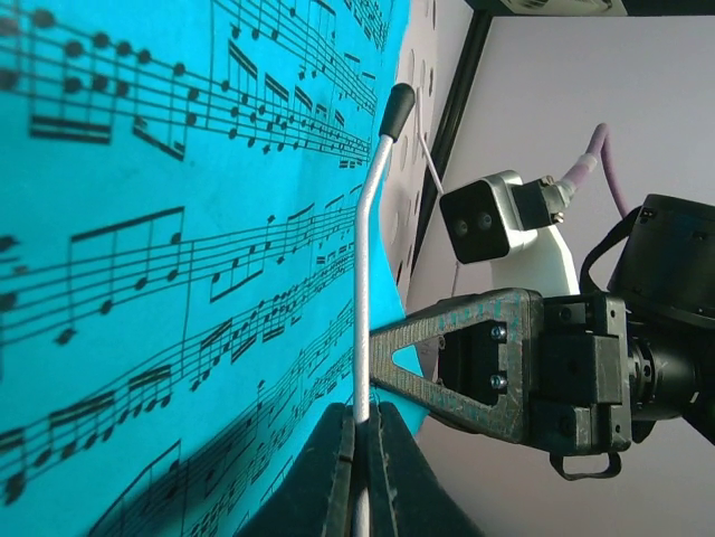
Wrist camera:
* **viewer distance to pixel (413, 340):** 7.0 inches
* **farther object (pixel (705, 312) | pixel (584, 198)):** Pixel (584, 198)
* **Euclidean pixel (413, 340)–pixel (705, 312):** 6.0 inches
